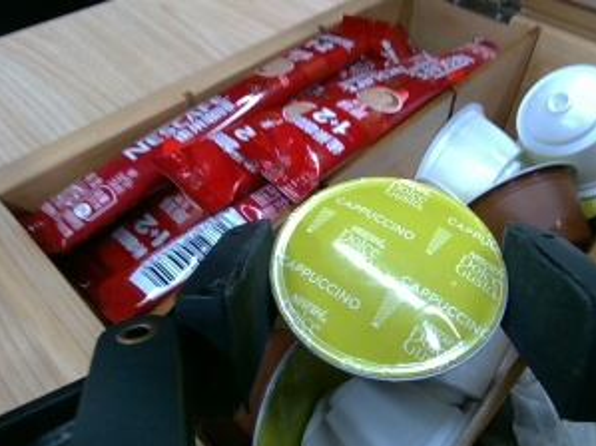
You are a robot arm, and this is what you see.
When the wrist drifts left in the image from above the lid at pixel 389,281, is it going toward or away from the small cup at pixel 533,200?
away from
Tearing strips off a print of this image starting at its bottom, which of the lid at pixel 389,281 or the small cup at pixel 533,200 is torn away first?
the lid
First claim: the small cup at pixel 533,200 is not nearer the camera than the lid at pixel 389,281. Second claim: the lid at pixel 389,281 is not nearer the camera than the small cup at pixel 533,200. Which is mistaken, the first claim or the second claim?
the second claim
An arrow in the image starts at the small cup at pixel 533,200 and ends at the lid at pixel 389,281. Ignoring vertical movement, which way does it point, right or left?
left
